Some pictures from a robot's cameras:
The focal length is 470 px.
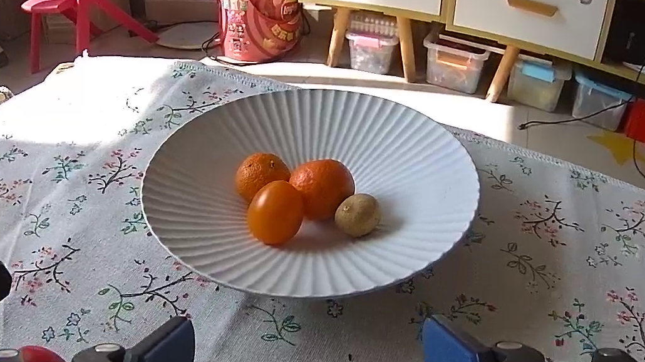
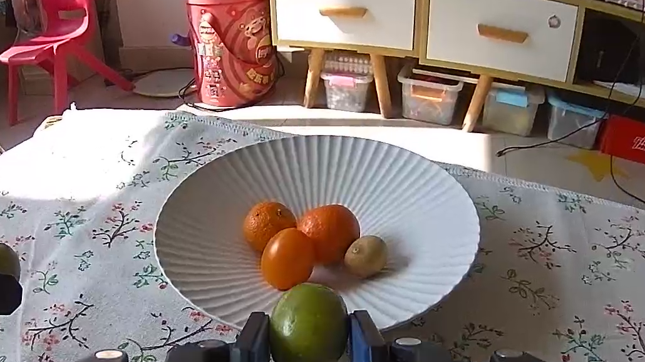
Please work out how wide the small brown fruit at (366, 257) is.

2.9 centimetres

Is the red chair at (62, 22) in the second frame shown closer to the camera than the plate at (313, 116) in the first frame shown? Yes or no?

no

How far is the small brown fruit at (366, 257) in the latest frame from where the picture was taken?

27.8 centimetres

